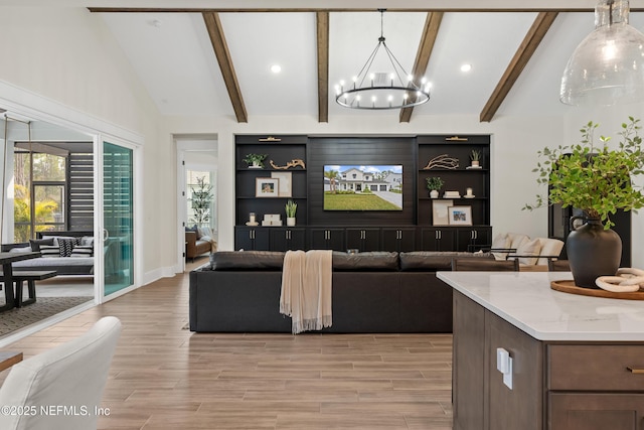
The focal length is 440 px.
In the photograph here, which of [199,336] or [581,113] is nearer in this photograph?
[199,336]

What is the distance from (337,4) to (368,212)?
5168 millimetres

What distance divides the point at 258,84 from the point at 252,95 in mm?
345

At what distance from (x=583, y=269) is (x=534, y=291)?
22 cm

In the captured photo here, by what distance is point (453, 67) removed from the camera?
24.1 ft

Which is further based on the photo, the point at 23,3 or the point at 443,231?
the point at 443,231

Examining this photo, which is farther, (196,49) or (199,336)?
(196,49)

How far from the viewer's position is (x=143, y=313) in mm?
5539

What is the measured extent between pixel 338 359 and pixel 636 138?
281cm

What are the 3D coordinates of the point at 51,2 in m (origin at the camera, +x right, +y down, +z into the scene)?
(-2.54, -1.99, 4.17)

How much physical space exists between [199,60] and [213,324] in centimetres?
456

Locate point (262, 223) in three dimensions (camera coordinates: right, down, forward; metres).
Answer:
(-1.19, 0.16, 8.85)

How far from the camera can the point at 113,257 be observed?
6.66 metres

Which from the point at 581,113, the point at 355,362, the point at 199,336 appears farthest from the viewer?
the point at 581,113

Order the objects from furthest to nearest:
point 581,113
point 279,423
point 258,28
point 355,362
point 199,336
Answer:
1. point 581,113
2. point 258,28
3. point 199,336
4. point 355,362
5. point 279,423

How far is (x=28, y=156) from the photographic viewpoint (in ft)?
32.1

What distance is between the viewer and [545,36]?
6.61m

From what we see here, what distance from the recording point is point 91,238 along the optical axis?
8.52 m

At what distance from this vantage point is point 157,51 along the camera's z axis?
7012 mm

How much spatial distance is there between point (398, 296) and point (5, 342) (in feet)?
12.6

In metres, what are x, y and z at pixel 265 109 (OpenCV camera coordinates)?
(-1.08, -2.00, 8.41)

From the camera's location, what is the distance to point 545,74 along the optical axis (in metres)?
7.38

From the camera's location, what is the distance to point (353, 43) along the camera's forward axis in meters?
6.87
